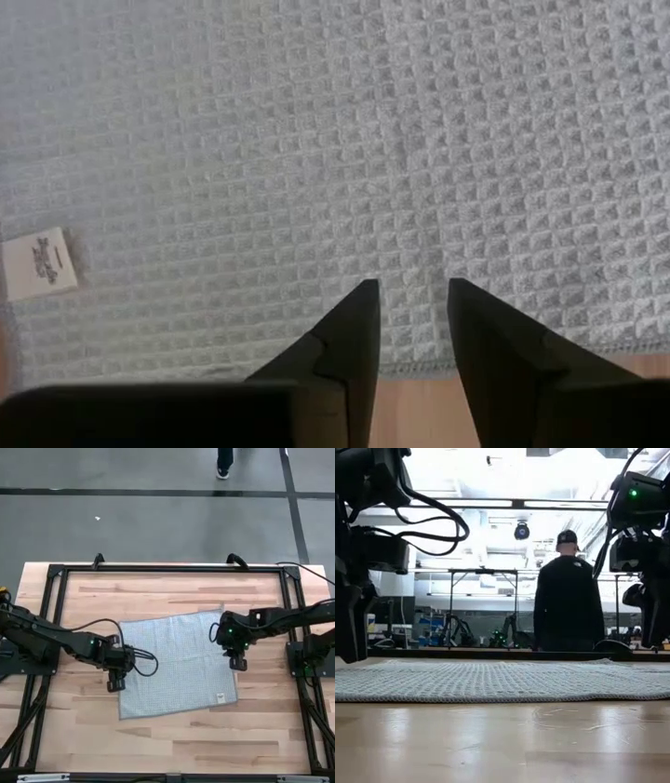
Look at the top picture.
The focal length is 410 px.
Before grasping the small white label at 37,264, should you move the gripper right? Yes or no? no
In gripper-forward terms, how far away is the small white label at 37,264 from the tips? 51mm
